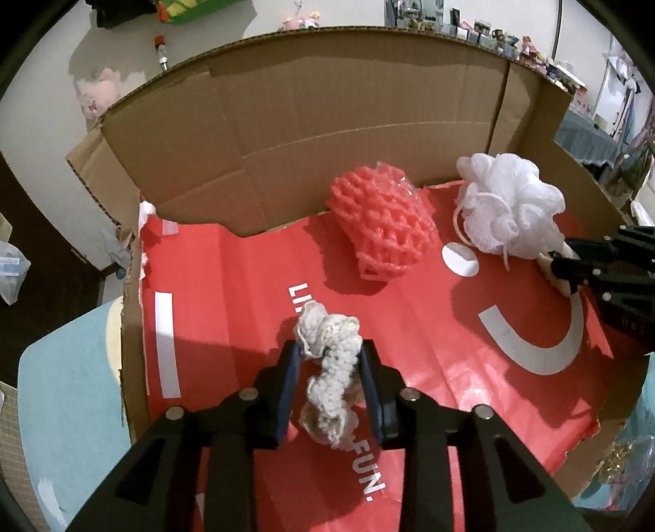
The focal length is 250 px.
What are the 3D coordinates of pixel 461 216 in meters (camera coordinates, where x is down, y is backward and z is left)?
(-0.051, -0.166, -0.101)

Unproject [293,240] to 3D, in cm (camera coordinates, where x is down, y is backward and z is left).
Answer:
(-3.2, -18.0, 2.5)

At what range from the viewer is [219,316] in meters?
0.130

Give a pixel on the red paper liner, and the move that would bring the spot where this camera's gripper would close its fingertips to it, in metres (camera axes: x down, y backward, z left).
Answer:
(450,388), offset (0.025, 0.007, -0.071)

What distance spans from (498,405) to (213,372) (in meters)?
0.164

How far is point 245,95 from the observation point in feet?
0.317

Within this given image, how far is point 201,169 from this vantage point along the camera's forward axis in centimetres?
12.2

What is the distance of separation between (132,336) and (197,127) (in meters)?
0.108

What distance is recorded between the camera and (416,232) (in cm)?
12.2

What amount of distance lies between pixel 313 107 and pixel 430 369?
16.3 centimetres

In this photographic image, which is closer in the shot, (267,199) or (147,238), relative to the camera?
(147,238)

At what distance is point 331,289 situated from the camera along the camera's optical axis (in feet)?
0.523

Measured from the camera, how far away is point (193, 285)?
13.1 centimetres

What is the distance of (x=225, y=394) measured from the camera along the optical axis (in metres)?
0.110

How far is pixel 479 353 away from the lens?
13.0cm

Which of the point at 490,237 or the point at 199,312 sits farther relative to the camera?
the point at 490,237

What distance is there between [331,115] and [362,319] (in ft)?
0.407

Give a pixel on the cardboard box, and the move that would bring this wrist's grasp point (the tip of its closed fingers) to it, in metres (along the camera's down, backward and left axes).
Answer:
[327, 102], offset (-0.138, 0.015, 0.000)

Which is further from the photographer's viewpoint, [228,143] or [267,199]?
[267,199]
